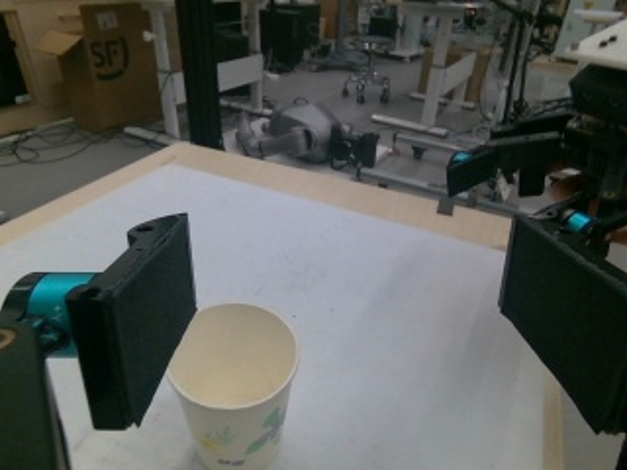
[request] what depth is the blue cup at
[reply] not in view
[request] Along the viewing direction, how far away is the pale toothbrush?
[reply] can't see any pale toothbrush
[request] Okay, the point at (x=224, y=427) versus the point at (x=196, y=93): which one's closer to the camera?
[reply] the point at (x=224, y=427)
